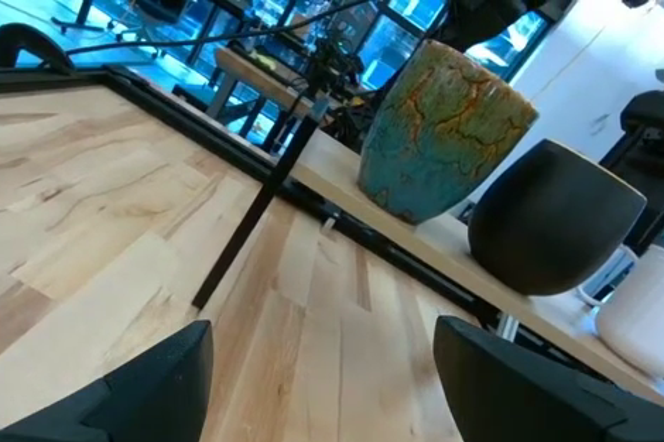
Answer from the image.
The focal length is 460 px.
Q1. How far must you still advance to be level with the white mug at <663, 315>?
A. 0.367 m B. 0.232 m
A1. B.

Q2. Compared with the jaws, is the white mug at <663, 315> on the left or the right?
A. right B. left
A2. A.

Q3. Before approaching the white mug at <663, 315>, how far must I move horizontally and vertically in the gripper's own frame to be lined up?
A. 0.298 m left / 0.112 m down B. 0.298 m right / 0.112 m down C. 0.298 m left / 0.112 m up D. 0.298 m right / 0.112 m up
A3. B.

